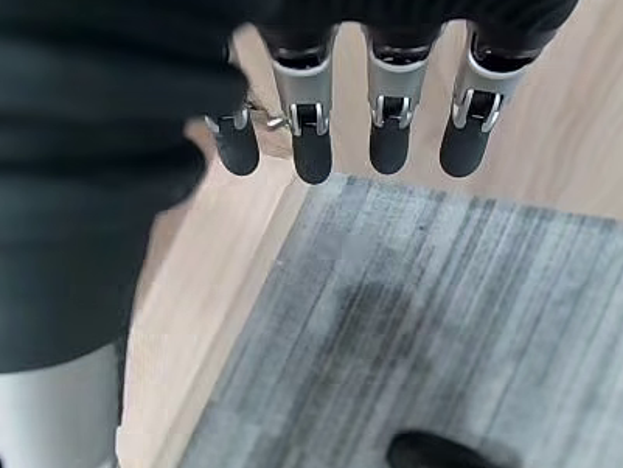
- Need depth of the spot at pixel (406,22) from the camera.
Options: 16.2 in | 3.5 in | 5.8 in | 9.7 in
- 3.5 in
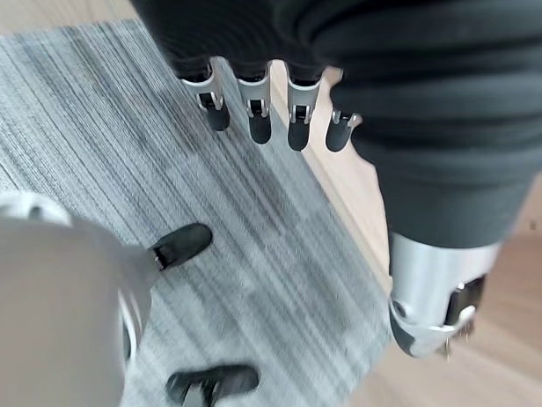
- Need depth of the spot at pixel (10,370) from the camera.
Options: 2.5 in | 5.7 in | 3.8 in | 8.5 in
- 5.7 in
